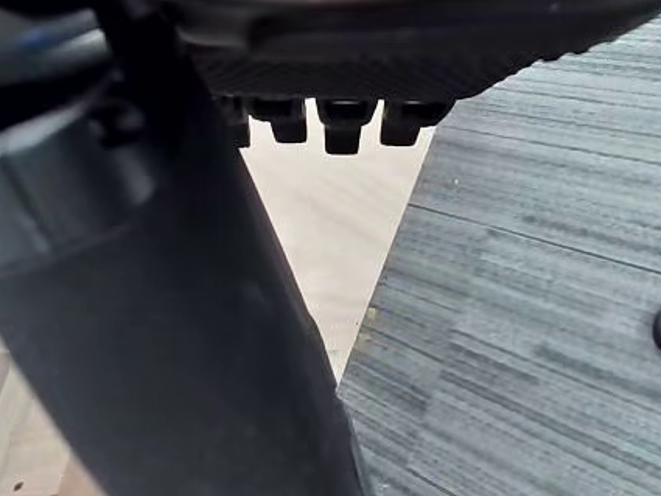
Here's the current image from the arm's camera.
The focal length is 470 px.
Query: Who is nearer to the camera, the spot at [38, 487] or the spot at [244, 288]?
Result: spot at [244, 288]
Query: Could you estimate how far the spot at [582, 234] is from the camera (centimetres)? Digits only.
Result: 55.4
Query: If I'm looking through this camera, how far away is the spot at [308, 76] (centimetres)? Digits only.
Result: 7.2
